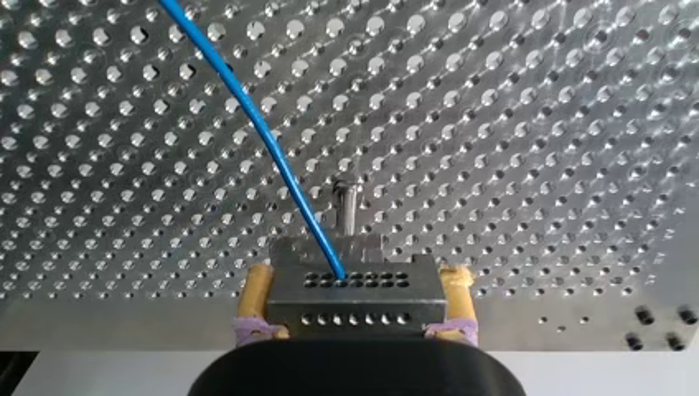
The image puts pixel x=307, y=180 at a depth of 30.4 centimetres.
The post at x=345, y=205 has a depth from the camera of 29.4 centimetres.
The range from the camera to the table at x=534, y=124 is 27.7 centimetres.
Pixel x=192, y=56 sits 26.0 centimetres from the camera.
